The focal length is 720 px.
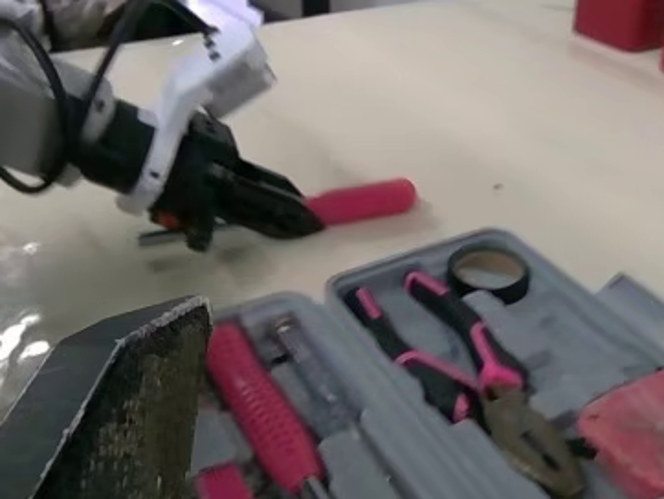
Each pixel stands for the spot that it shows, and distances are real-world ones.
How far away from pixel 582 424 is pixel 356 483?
0.095 m

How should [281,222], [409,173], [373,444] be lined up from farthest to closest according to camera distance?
1. [409,173]
2. [281,222]
3. [373,444]

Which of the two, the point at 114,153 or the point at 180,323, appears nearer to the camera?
the point at 180,323

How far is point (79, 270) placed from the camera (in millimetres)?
419

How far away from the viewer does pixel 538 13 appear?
2.718 ft

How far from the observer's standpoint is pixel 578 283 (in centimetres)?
35.7

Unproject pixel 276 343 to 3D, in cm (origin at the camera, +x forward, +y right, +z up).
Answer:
(34.6, -2.6, -4.5)

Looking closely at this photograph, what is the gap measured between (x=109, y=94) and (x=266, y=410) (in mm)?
191

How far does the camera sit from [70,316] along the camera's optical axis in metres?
0.383

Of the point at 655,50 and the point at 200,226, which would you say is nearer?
the point at 200,226

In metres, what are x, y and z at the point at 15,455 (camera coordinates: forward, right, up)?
(0.062, -0.027, -0.017)

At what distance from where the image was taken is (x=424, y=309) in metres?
0.355

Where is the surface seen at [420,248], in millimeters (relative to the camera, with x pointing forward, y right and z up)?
(386, 48, 1)

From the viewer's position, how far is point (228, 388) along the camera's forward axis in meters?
0.313

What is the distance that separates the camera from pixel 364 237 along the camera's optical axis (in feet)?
1.413

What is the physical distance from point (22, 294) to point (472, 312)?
24.3 centimetres

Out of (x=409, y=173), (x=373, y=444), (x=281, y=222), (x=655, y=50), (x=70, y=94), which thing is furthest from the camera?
(x=655, y=50)

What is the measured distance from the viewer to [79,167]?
38.4 centimetres

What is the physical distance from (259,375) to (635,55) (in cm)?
57.4

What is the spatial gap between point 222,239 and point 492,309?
172 millimetres

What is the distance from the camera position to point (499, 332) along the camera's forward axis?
33.5cm

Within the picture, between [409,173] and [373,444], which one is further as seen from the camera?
[409,173]
